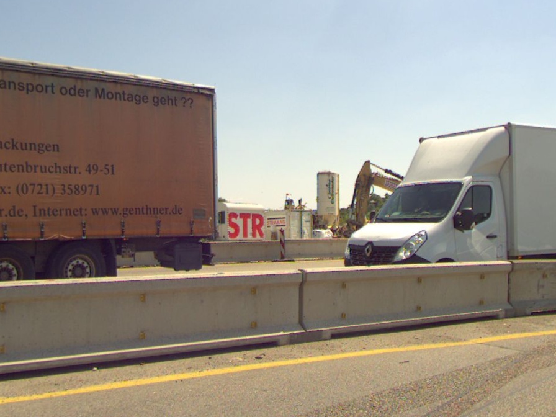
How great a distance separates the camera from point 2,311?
17.0 ft

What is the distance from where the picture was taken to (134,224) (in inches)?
444

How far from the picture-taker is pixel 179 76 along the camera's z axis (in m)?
12.0

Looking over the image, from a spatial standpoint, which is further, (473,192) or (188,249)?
(188,249)

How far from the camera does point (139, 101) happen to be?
37.4 feet

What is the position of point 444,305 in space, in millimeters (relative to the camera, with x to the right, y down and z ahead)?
(2274, 1296, 8676)

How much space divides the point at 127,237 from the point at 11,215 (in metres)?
2.49

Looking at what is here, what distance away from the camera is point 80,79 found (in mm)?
10648

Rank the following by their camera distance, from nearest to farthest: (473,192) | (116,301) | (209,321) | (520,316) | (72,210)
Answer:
(116,301)
(209,321)
(520,316)
(72,210)
(473,192)

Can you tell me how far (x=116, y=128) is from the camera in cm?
1108

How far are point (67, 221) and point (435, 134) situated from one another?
25.9 feet

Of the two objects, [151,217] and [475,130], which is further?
[475,130]

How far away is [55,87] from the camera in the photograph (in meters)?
10.4

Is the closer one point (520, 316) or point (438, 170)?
point (520, 316)

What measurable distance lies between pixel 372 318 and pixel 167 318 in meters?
2.89

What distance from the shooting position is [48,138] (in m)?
10.2

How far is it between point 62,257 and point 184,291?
16.4 feet

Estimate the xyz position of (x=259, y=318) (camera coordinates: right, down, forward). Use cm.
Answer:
(-22, 120, 689)

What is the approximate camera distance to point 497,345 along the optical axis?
6.97 m

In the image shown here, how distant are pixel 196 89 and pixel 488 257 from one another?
630 cm

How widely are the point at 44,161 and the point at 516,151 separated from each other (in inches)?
335

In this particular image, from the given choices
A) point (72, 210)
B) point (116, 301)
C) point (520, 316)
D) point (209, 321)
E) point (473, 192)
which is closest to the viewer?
point (116, 301)

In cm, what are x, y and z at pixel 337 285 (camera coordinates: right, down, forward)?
(71, 91, 757)
